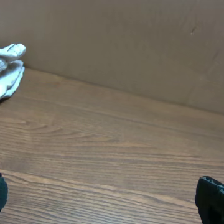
How far does the brown cardboard wall seen at 151,50 lie from the point of view of this shot (millimetres)?
The brown cardboard wall seen at 151,50 sits about 565 mm away.
From this vantage point, how far off is point 47,193 (millimetres)?
It's 265 mm away.
Pick the farther one: point 221,166 or point 111,52.
point 111,52
